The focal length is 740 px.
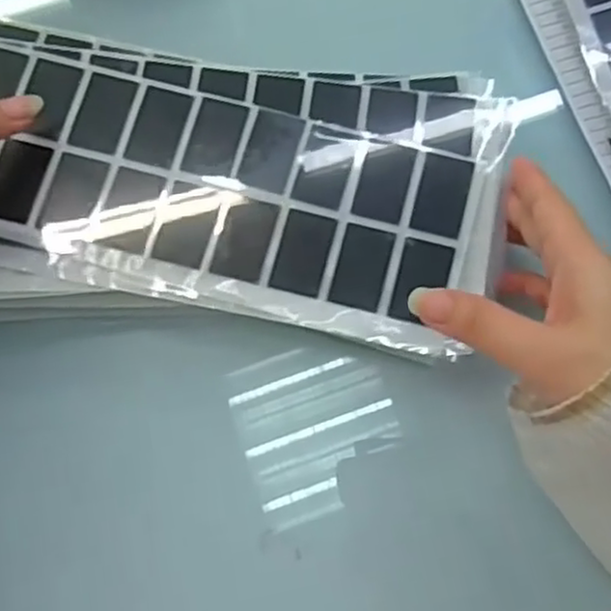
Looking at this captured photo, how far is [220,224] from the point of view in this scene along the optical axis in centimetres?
35.6

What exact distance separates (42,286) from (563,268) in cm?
24.1

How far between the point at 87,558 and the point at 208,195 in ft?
0.731

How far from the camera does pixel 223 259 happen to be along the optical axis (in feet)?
1.158

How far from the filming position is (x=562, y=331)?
268 mm

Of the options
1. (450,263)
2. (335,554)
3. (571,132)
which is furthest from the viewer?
(335,554)

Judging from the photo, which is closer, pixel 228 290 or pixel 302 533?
pixel 228 290

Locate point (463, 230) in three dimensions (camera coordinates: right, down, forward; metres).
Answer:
(0.077, -0.036, 0.350)

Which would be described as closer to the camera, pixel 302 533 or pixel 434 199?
pixel 434 199

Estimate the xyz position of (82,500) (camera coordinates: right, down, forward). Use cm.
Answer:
(-12.5, 11.0, 42.5)

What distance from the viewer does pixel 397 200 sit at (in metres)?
0.355

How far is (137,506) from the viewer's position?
43.4 centimetres

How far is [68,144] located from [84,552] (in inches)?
8.94

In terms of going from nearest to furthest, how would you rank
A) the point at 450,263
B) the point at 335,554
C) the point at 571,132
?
the point at 450,263 → the point at 571,132 → the point at 335,554

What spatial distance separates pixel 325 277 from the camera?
0.349 meters

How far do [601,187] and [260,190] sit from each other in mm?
181

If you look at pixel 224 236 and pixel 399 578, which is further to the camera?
pixel 399 578

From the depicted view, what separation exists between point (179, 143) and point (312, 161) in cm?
6.7

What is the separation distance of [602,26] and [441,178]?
0.132m

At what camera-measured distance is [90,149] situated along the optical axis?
0.370 meters

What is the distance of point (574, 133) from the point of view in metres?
0.391

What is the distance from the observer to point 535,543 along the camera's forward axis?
38.1cm

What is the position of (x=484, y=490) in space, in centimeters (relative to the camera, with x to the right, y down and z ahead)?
(9.8, 10.1, 39.5)
